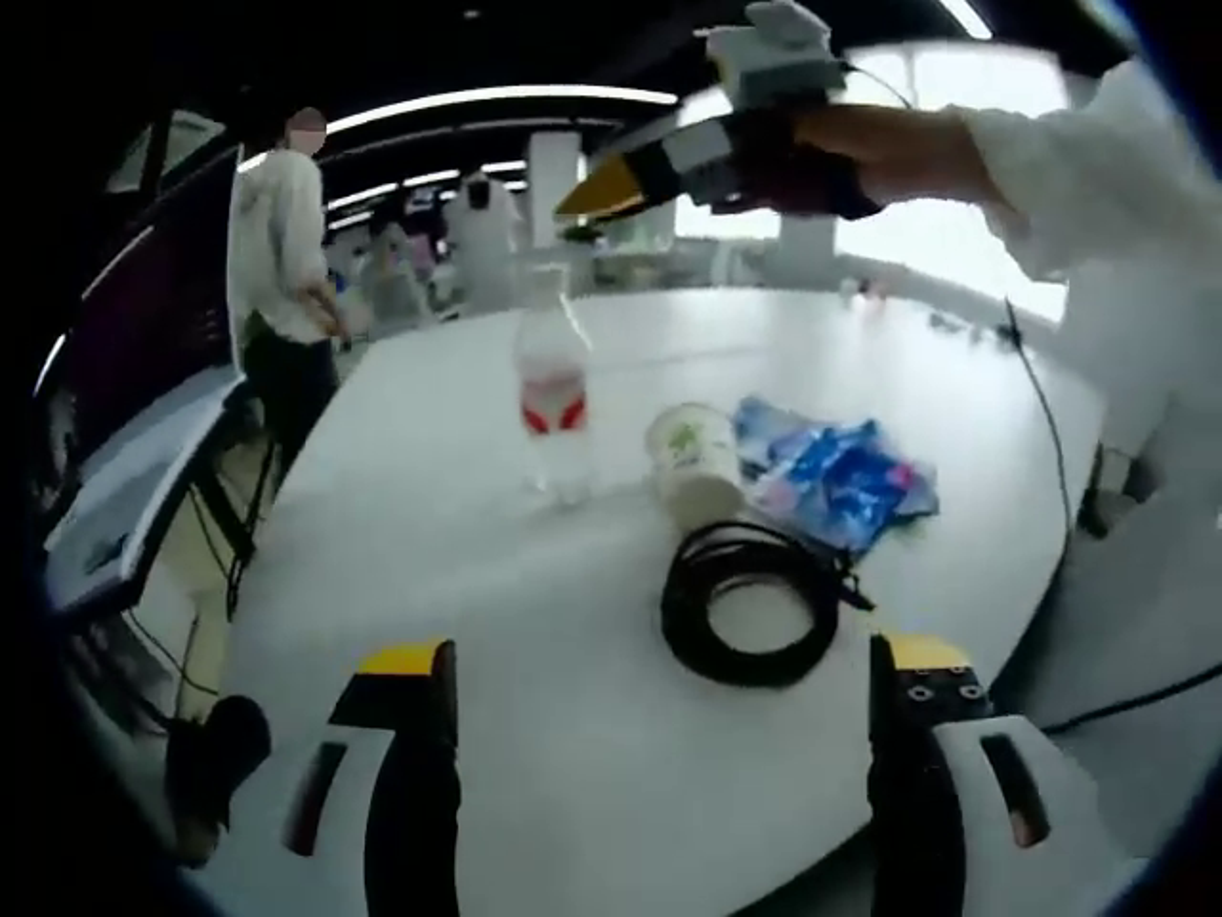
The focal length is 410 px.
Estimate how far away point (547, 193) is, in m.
4.290
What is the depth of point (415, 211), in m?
2.254
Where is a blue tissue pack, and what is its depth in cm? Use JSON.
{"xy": [833, 482], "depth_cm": 29.4}
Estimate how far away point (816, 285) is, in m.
2.616
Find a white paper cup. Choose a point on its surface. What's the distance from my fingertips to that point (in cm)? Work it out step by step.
Where the fingertips would meet: at (642, 627), depth ≈ 12.4 cm
White paper cup: at (690, 440), depth ≈ 28.2 cm
Forward = object depth − fingertip depth = 28.2 − 12.4 = 15.8 cm
Right of the fingertips ≈ 3.1 cm
Down from the fingertips ≈ -7.1 cm
Straight-line distance = √(forward² + right² + down²) = √(15.8² + 3.1² + (-7.1)²) = 17.6 cm
